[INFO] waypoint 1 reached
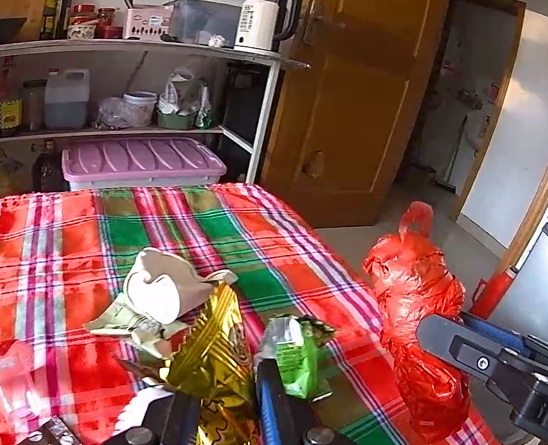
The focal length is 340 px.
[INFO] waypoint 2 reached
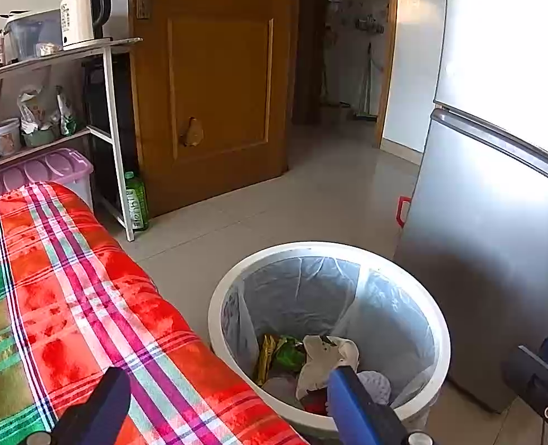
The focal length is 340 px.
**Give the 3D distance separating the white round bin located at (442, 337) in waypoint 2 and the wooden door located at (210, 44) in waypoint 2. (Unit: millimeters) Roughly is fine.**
1262

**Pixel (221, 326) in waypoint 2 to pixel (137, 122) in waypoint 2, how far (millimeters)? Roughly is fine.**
1057

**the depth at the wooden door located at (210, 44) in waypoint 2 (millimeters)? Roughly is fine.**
1185

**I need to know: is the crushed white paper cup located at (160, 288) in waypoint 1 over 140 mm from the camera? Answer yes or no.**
yes

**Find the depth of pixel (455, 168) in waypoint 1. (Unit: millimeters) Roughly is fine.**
3470

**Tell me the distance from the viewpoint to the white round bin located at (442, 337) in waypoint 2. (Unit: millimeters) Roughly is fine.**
294

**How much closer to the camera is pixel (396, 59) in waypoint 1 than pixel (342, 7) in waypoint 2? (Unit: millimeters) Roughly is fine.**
1503

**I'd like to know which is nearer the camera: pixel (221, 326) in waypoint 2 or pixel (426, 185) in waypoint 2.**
pixel (221, 326) in waypoint 2

